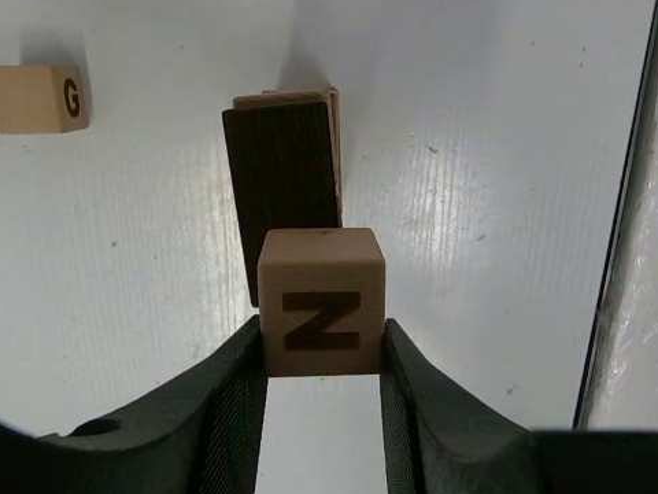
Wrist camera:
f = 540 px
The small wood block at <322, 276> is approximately 0.029 m in width.
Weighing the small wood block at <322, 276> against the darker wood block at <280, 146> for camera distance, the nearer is the small wood block.
